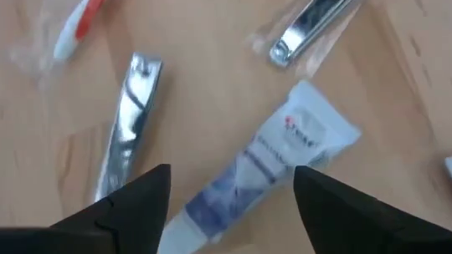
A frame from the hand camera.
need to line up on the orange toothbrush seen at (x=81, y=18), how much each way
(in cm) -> 8.3 cm left and 6.0 cm up, then it's aligned.
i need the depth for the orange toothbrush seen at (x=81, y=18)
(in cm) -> I'd estimate 14.9 cm.
